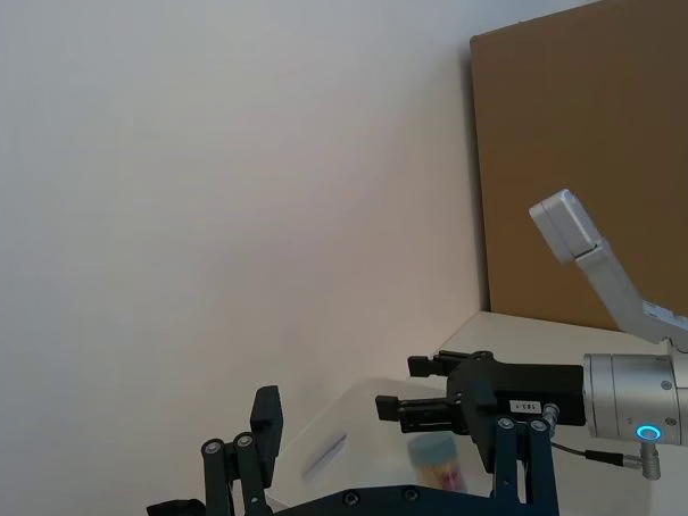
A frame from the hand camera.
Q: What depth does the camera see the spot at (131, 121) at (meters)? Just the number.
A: 0.38
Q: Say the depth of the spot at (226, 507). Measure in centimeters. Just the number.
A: 14
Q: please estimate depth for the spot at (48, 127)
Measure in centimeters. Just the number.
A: 34
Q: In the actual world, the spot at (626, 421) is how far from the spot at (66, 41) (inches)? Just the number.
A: 19
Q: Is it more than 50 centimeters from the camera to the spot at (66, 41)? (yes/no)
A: no
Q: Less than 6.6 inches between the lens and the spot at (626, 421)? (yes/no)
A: no
